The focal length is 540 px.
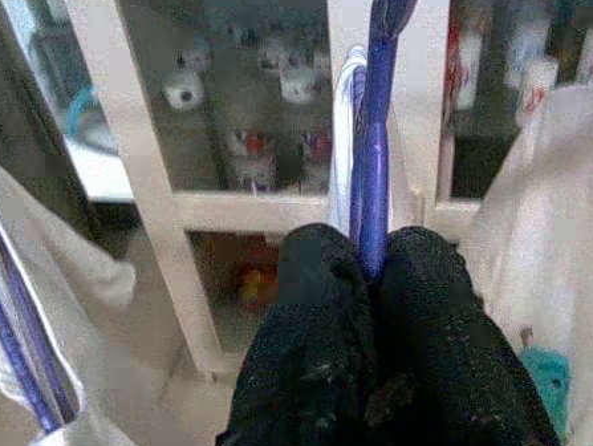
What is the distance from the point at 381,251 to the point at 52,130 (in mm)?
1201

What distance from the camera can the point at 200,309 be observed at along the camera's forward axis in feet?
2.971

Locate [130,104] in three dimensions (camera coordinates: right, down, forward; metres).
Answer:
(-0.203, -0.146, 0.658)

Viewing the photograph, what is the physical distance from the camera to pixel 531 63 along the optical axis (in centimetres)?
61.3

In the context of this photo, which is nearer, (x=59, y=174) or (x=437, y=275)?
(x=437, y=275)

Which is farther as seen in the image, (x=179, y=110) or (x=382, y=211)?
(x=179, y=110)

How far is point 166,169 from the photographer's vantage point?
2.388ft

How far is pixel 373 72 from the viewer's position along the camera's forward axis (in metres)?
0.086

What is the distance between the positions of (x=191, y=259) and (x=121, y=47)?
337 millimetres

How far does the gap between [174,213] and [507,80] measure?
474 millimetres

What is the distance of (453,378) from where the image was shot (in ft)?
0.203

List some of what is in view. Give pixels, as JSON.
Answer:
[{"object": "purple hanger", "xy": [378, 105]}]

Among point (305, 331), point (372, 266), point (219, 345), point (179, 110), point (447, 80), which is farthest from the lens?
point (219, 345)

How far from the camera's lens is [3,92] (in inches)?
38.32

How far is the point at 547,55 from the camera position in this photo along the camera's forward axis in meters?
0.620

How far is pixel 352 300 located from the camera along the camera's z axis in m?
0.073

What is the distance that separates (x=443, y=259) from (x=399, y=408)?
2.5 cm

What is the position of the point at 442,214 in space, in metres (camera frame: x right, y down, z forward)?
(0.189, -0.012, 0.683)
